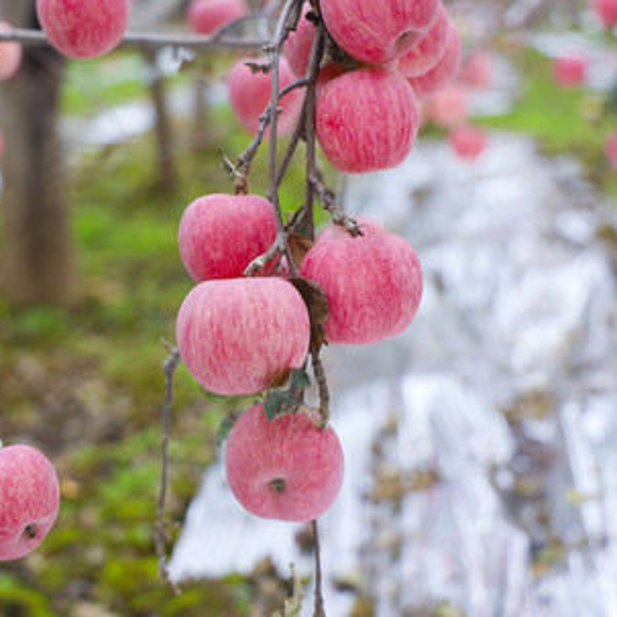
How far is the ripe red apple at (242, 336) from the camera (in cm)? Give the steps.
Edges: (176, 335), (309, 335)
True size ~ 8.7 cm
Size in pixels = 309 - 176 = 133 px
Focal length ~ 870 px
Depth = focal length * true size / size in pixels = 870 * 8.7 / 133 = 56.9 cm
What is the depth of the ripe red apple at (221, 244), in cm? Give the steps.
Edges: (178, 237), (276, 237)
True size ~ 6.9 cm
Size in pixels = 276 - 178 = 98 px
Depth = focal length * true size / size in pixels = 870 * 6.9 / 98 = 61.3 cm
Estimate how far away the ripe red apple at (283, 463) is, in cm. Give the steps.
Edges: (224, 463), (344, 463)
True size ~ 8.8 cm
Size in pixels = 344 - 224 = 120 px
Depth = focal length * true size / size in pixels = 870 * 8.8 / 120 = 63.8 cm
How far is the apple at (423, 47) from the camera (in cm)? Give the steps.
Edges: (449, 18), (403, 77)
True size ~ 6.5 cm
Size in pixels = sqrt((449 - 403)**2 + (77 - 18)**2) = 75 px
Depth = focal length * true size / size in pixels = 870 * 6.5 / 75 = 75.4 cm
